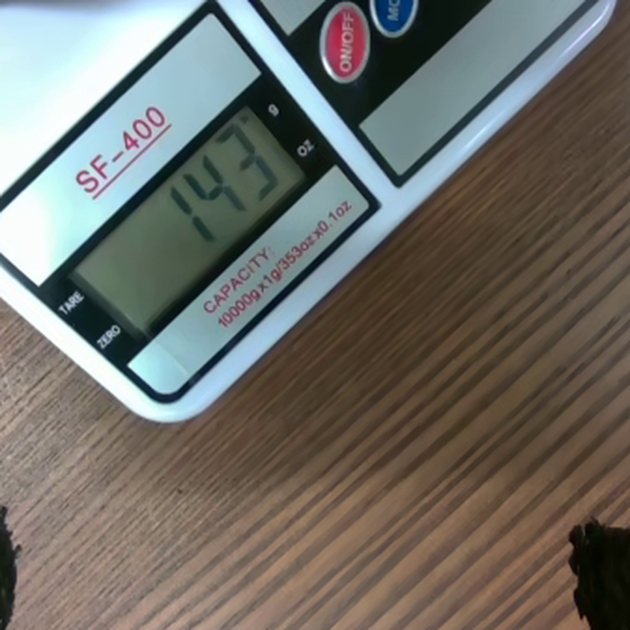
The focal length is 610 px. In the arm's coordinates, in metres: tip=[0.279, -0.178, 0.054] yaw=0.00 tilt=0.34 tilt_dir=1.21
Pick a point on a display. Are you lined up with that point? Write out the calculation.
Display: pixel (230, 184)
Where the gripper would land: (276, 429)
Gap right in the picture ≈ -0.011 m
Gap up in the picture ≈ 0.060 m
Picture right, in the arm's axes = (cos(yaw), sin(yaw)) = (cos(0.00), sin(0.00)) = (1.000, 0.000)
Picture up, in the arm's axes = (-sin(yaw), cos(yaw)) = (0.000, 1.000)
Move = gap right * picture right + gap up * picture up = -0.011 * (1.000, 0.000) + 0.060 * (0.000, 1.000) = (-0.011, 0.060) m
New position = tip + move = (0.279, -0.178) + (-0.011, 0.060) = (0.268, -0.118) m
Distance to move = sqrt((-0.011)^2 + 0.060^2) = 0.061 m
Lined up (within 0.02 m)? 0.061 >= 0.02, so no
